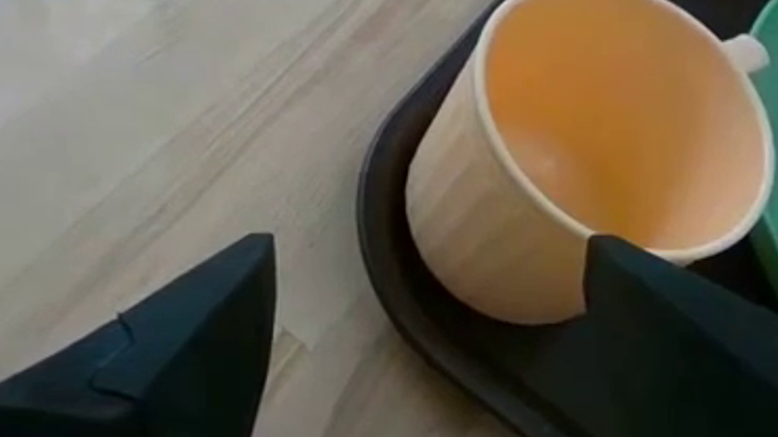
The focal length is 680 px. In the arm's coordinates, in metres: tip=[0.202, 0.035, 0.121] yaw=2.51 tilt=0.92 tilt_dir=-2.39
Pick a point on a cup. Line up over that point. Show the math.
Cup: pixel (606, 158)
Where the gripper would land: (317, 416)
Gap right in the image: about 0.090 m
Gap up in the image: about 0.081 m
Image right, in the arm's axes = (cos(yaw), sin(yaw)) = (cos(2.51), sin(2.51)) = (-0.807, 0.590)
Image up, in the arm's axes = (-sin(yaw), cos(yaw)) = (-0.590, -0.807)
Move = gap right * image right + gap up * image up = 0.090 * (-0.807, 0.590) + 0.081 * (-0.590, -0.807) = (-0.120, -0.012) m
Goal = tip + move = (0.202, 0.035) + (-0.120, -0.012) = (0.082, 0.023) m
Distance to move = sqrt((-0.120)^2 + (-0.012)^2) = 0.121 m
Lined up already (within 0.02 m)? 0.121 >= 0.02, so no
